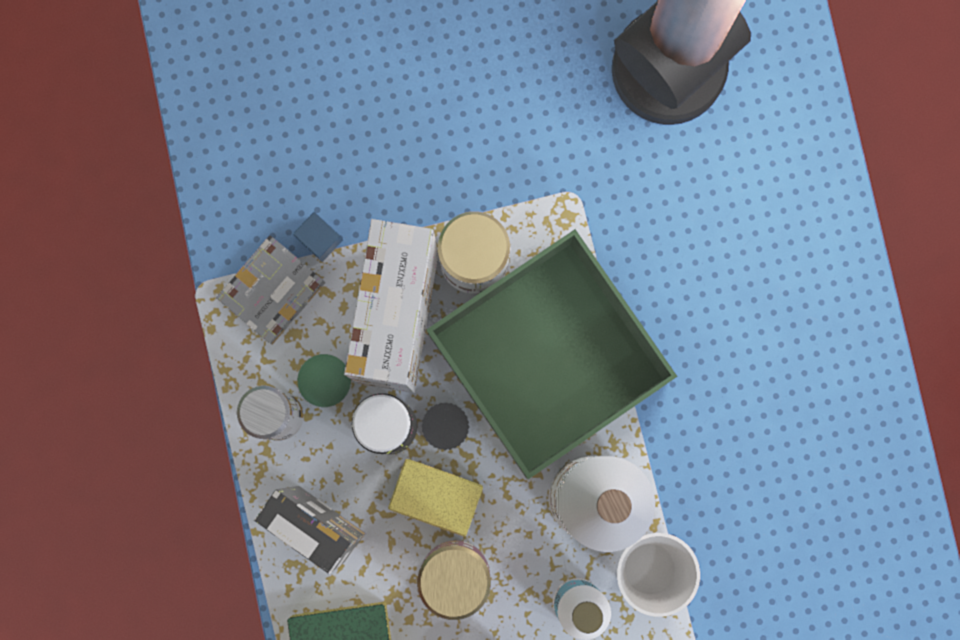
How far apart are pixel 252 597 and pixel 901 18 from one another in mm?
1464

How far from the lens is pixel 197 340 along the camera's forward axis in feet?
8.665

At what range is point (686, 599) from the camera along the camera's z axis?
5.255ft

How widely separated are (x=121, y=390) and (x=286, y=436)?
106.1 centimetres

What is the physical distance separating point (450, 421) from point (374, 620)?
0.728 feet

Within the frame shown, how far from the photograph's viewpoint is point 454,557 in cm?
157.8

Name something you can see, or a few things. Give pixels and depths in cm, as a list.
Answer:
- ball (323,380): 164.6 cm
- box (309,527): 149.3 cm

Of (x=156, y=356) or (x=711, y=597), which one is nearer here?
(x=711, y=597)

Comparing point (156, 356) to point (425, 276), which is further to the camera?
point (156, 356)

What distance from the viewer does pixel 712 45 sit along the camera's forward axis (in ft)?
4.967

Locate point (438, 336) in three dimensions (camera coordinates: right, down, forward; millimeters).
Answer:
(-45, 18, 1705)

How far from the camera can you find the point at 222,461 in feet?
8.608

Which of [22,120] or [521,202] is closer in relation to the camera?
[521,202]

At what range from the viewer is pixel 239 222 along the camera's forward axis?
5.640 ft

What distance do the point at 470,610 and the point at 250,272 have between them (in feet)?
1.409

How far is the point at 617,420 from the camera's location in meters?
1.700

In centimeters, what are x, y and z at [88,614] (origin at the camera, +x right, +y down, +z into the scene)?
(-64.4, 48.5, 260.1)

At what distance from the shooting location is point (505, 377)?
5.580 feet
